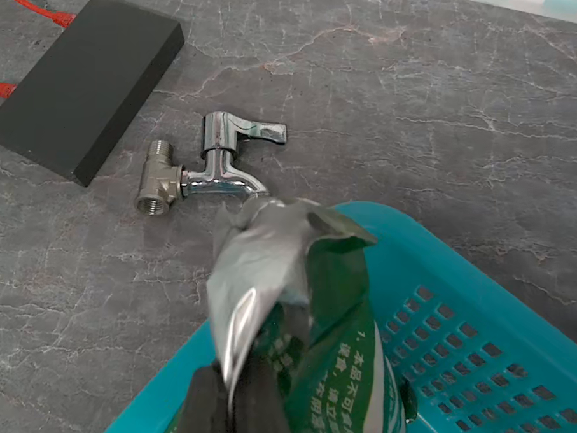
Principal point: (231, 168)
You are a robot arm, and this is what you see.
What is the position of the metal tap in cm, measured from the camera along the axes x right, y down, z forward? (-0.6, 1.8, 31.4)
